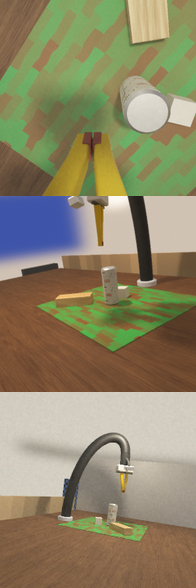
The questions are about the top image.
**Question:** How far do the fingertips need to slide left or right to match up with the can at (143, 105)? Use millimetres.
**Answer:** It comes to 51 mm right.

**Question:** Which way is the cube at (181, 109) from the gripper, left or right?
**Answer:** Confirmed: right.

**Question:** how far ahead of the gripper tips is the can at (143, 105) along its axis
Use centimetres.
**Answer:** 7.6 cm more.

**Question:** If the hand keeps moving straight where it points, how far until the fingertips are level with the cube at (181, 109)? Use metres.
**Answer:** The cube at (181, 109): 0.165 m.

